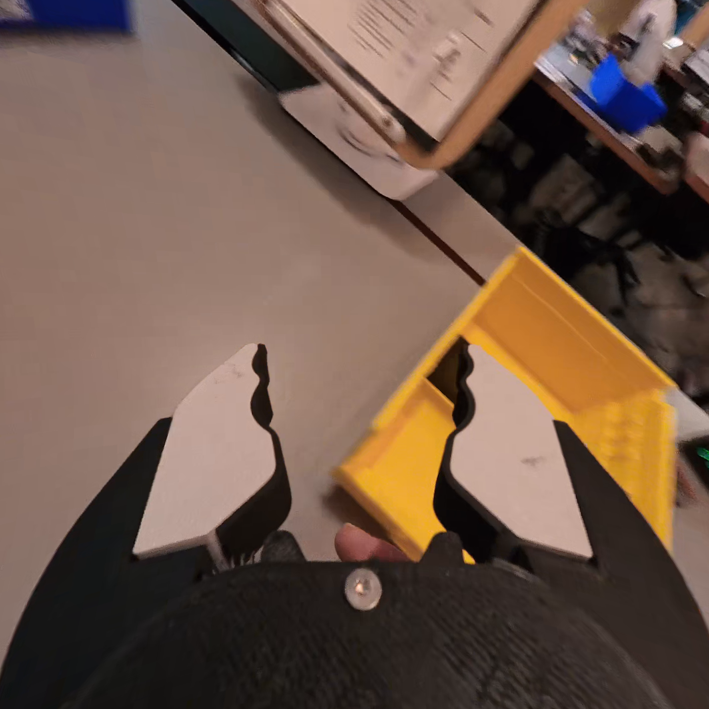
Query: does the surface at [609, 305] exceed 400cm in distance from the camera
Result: no
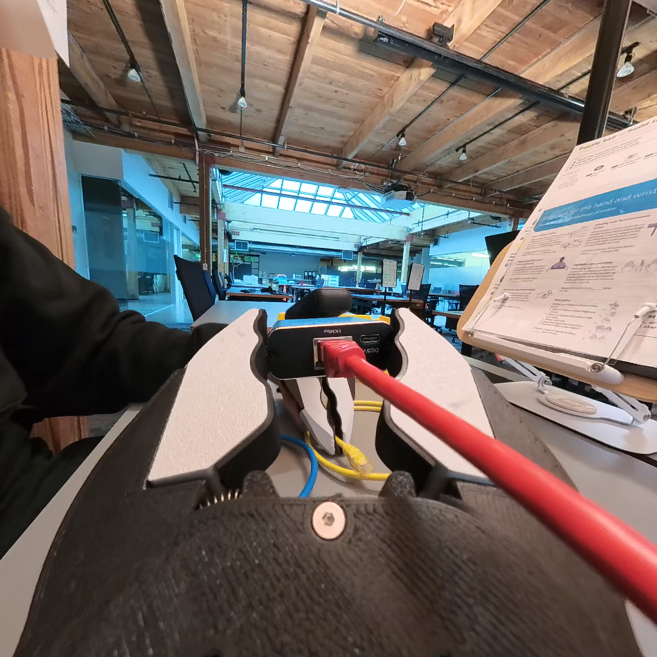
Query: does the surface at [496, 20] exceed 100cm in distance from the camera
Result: yes
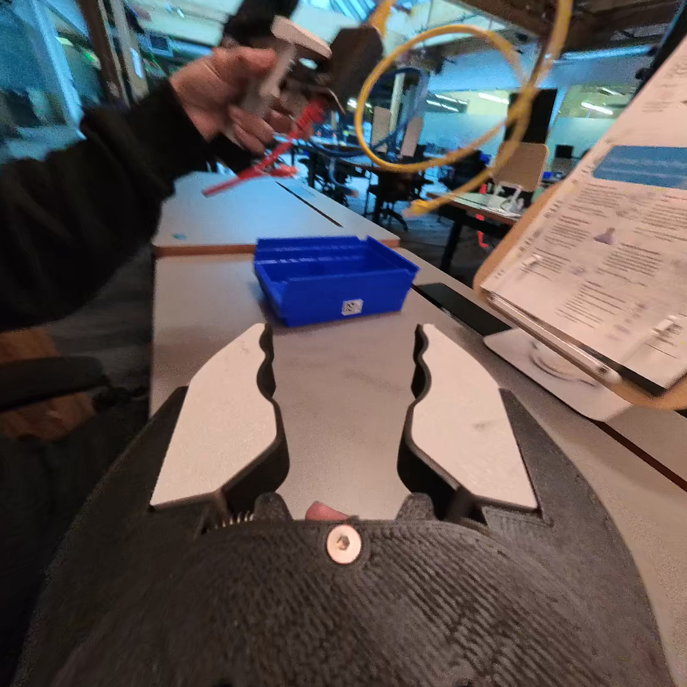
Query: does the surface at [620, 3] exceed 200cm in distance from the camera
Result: yes
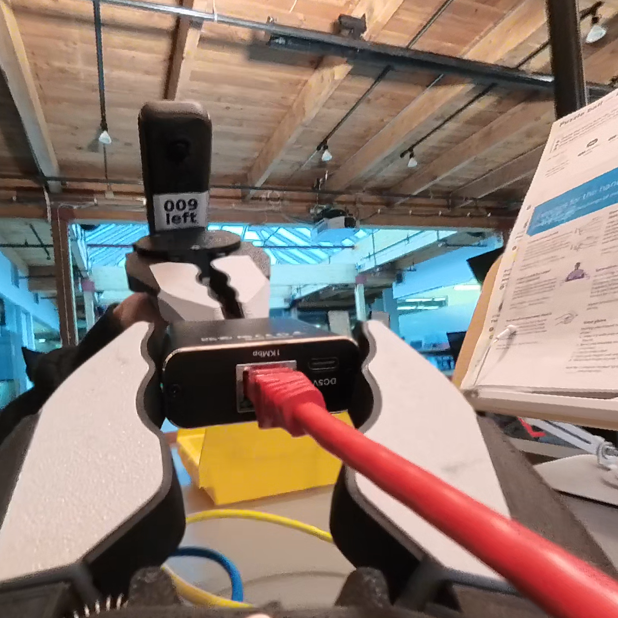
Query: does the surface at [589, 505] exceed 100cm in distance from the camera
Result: no
